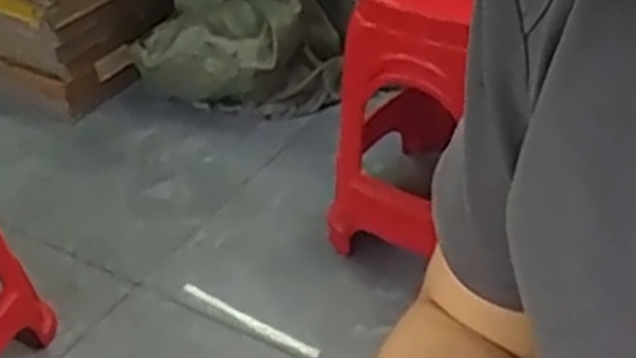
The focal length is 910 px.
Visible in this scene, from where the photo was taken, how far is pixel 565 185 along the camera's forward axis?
10.91 inches

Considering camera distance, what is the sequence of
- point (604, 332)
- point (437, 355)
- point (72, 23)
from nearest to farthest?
point (604, 332) < point (437, 355) < point (72, 23)

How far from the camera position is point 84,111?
1.89m

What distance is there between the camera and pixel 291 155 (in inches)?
68.20

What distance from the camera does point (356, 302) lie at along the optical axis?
1.44 m

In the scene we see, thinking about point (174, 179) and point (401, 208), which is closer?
point (401, 208)

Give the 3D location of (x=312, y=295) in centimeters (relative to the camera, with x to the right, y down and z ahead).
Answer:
(-0.8, 18.8, 147.3)

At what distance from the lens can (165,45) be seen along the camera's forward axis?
1791mm

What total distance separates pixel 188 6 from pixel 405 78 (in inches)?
28.87

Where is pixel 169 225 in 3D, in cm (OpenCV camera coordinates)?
(-26.2, 8.3, 160.3)

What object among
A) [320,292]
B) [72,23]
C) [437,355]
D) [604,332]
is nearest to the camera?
[604,332]

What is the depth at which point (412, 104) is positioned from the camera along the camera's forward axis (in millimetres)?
1699

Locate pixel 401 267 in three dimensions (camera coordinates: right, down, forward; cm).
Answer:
(13.9, 15.0, 154.4)

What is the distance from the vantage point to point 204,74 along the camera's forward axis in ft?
5.65

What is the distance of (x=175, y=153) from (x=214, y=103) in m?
0.14

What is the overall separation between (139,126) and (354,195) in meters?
0.59

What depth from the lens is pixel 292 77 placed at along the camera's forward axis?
179.6 centimetres

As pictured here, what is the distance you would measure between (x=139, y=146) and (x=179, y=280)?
0.39 meters

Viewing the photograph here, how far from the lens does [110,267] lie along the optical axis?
155.0 centimetres

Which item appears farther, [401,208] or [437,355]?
[401,208]

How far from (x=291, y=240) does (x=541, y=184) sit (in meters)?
1.30

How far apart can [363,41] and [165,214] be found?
52.3 cm

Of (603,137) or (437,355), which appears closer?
(603,137)
